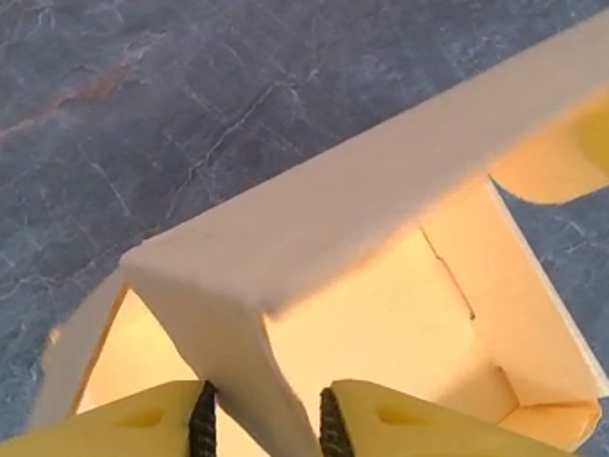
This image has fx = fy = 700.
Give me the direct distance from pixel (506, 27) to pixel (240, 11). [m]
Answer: 0.127 m.
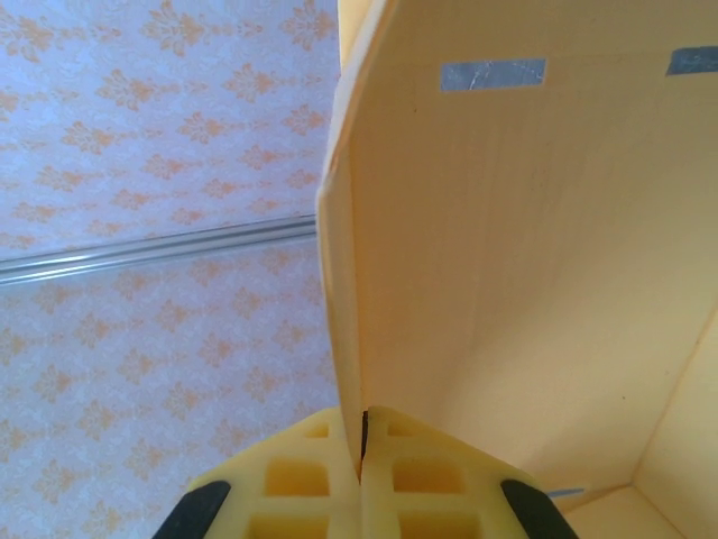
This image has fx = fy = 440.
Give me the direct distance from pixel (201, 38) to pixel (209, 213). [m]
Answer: 0.350 m.
